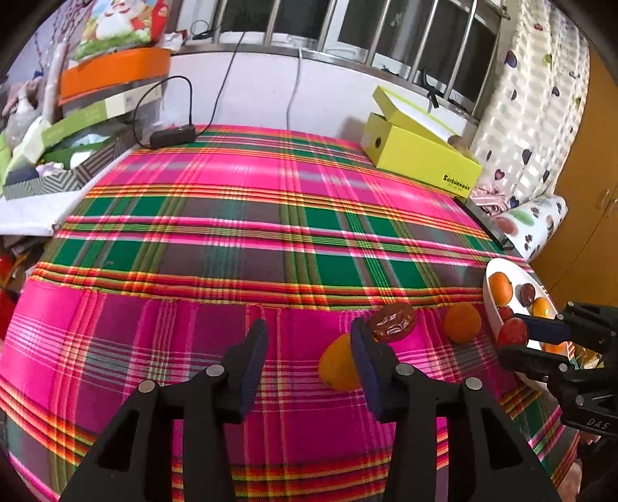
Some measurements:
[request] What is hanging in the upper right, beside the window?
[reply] A light patterned curtain
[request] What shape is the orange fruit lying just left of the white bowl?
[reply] It is round, like a ball.
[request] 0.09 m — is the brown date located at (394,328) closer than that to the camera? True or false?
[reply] False
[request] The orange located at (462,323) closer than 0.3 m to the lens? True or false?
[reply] True
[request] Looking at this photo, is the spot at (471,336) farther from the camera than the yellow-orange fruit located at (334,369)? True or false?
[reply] True
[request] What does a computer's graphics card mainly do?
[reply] It processes and produces the images shown on the screen.
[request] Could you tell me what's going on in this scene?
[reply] A black gripper is reaching over a surface covered with a bright plaid cloth, with an orange fruit near its jaws. Another gripper is by a white bowl of fruit on the right. A window with metal bars, a patterned curtain and some clutter are in the background.
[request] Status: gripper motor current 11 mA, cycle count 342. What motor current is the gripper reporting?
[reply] 11 mA
